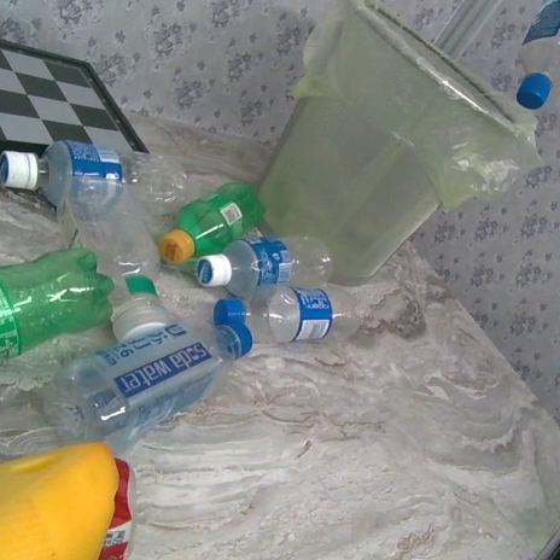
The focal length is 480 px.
> If I nudge the white-capped blue-labelled bottle seen at column 254, row 264 closer to the large green bottle seen at column 12, row 308, which way does it travel in the photo, left or right?
Left
> If the camera may only move in a straight line, which of the white-capped blue-labelled bottle seen at column 254, row 264 or the large green bottle seen at column 12, row 308 is the longer trip to bump?
The white-capped blue-labelled bottle
> Does a rightward nudge carry the large green bottle seen at column 12, row 308 away from the centre or toward the centre of the image?
Toward the centre
> If a portrait-mode effect kept the foreground crisp and blurred the background, which of the large green bottle seen at column 12, row 308 or the white-capped blue-labelled bottle seen at column 254, row 264 would end up blurrier?
The white-capped blue-labelled bottle
